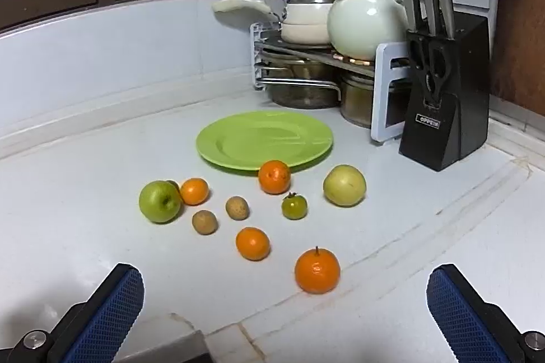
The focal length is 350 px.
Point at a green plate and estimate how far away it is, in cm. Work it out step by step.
Location: (247, 140)
Endpoints: (196, 146), (331, 133)
Size in the image = √((331 − 196)² + (146 − 133)²) = 136 px
Physical size ≈ 22.1 cm
Depth = focal length × physical size ÷ size in the image = 350 × 22.1 ÷ 136 = 56.9 cm
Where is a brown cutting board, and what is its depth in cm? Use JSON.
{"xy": [543, 51], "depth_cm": 41.0}
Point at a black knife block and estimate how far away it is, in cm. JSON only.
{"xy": [447, 128], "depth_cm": 45.8}
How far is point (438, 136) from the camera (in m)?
0.471
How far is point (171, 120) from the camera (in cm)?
68.9
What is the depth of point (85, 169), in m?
0.509
